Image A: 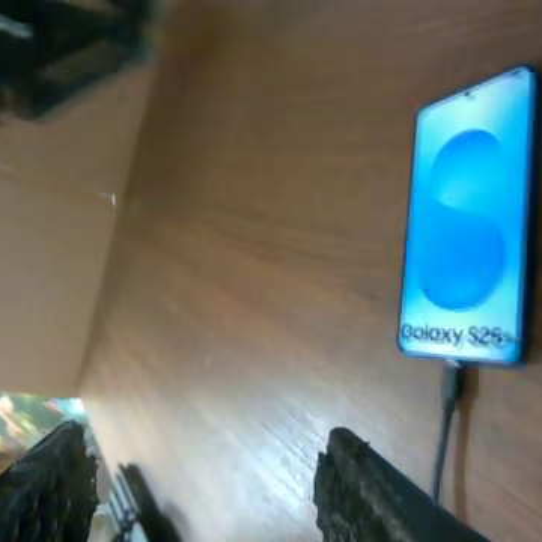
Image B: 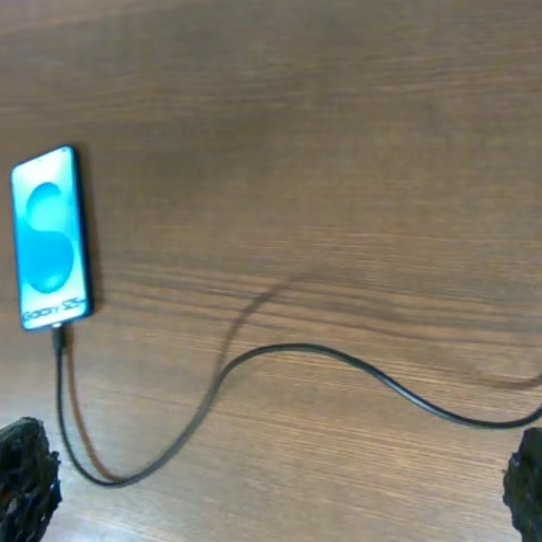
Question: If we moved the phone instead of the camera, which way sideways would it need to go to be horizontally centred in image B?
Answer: right

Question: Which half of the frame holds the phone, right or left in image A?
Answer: right

